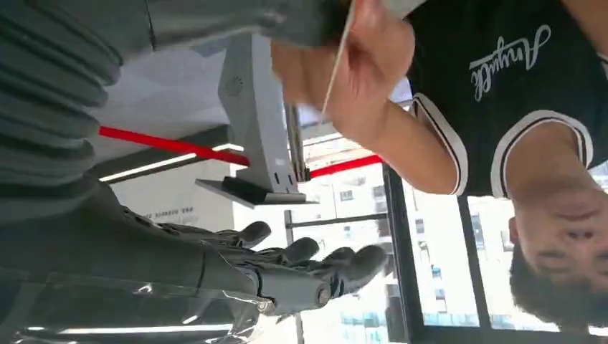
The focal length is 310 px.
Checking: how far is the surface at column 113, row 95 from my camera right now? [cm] The depth is 232.0 cm.
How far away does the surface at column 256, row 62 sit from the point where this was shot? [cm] That's 132.0 cm.
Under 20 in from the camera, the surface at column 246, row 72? No
